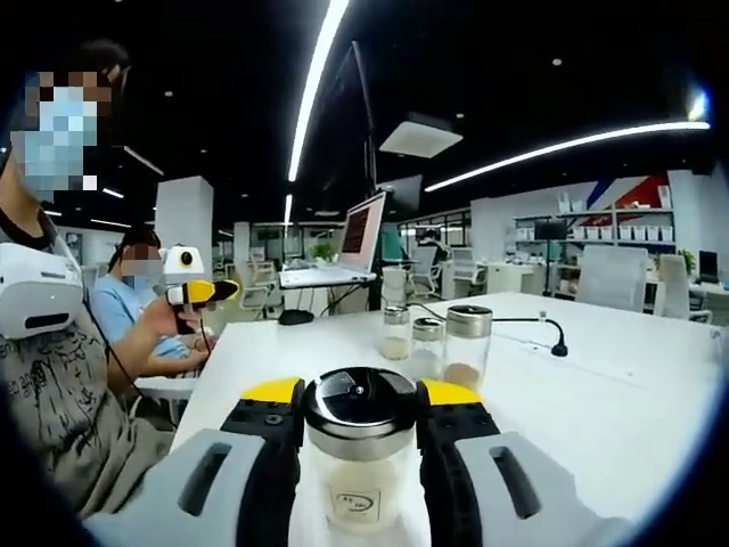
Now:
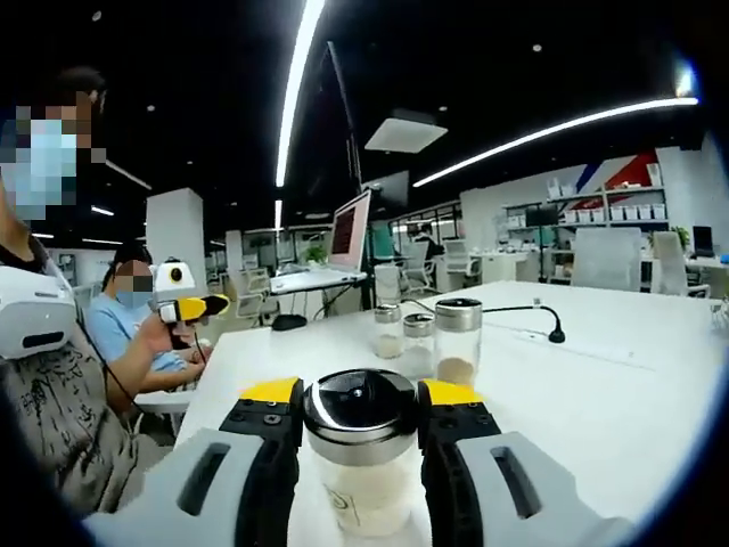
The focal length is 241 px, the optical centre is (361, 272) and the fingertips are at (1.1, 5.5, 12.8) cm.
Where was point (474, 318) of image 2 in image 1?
[484, 326]
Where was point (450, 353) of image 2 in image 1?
[457, 359]
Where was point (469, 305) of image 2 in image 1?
[479, 313]
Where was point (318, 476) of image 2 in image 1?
[317, 472]
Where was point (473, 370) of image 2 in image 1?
[479, 377]
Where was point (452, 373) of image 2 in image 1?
[458, 377]
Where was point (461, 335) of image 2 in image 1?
[470, 342]
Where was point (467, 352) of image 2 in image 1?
[474, 359]
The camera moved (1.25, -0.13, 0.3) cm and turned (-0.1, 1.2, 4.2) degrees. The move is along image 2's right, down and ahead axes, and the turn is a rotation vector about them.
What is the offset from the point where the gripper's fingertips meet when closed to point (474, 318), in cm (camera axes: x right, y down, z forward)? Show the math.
In image 1: (484, 326)
Lens distortion: too large to triangulate
Depth by eye ≈ 23.0 cm
Right of the camera ≈ 11.8 cm
Down from the camera ≈ 4.9 cm
Offset = (right, down, depth) - fingertips = (11.8, 4.9, 23.0) - (1.1, 5.5, 12.8) = (10.7, -0.6, 10.2) cm
Between the fingers? no
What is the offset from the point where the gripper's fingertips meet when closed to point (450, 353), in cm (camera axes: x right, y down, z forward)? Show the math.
In image 1: (457, 359)
Lens distortion: small
Corrected for the turn = (457, 359) rotated by (0.1, -1.2, -4.2) degrees = (457, 351)
Parallax in x = 457 - 450 = 7 px, too small to triangulate
Depth by eye ≈ 24.2 cm
Right of the camera ≈ 9.8 cm
Down from the camera ≈ 9.0 cm
Offset = (right, down, depth) - fingertips = (9.8, 9.0, 24.2) - (1.1, 5.5, 12.8) = (8.7, 3.5, 11.4) cm
Between the fingers? no
